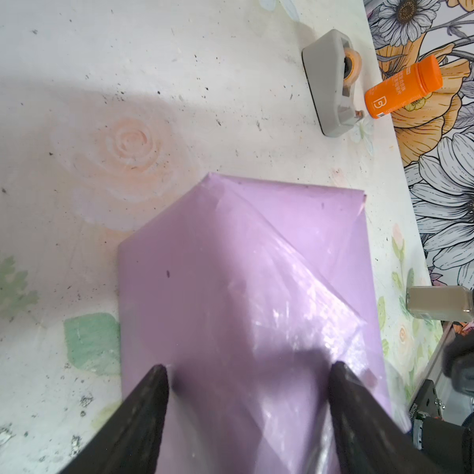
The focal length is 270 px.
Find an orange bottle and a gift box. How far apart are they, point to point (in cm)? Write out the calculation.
Orange bottle: at (413, 83), depth ≈ 43.5 cm
Gift box: at (247, 292), depth ≈ 7.6 cm
Gap across the image ≈ 35.9 cm
Depth gap = 43.5 - 7.6 = 35.9 cm
Total distance = √(gap across the image² + depth gap²) = √(35.9² + 35.9²) = 50.8 cm
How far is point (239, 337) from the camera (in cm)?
7.5
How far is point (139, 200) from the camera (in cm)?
19.1
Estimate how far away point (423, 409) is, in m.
0.41
